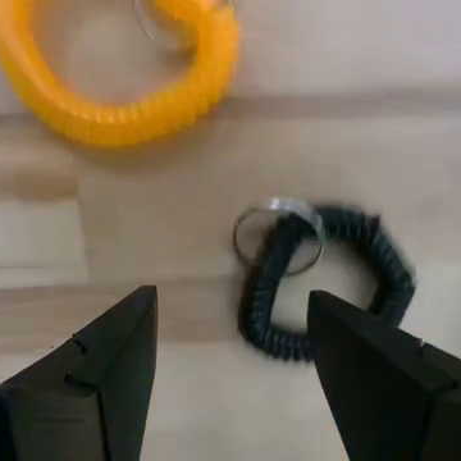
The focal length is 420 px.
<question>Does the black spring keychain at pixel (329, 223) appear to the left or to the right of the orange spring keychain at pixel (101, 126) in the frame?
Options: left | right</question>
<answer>right</answer>
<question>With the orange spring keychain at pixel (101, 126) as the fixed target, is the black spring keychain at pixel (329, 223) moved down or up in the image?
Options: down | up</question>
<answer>up</answer>
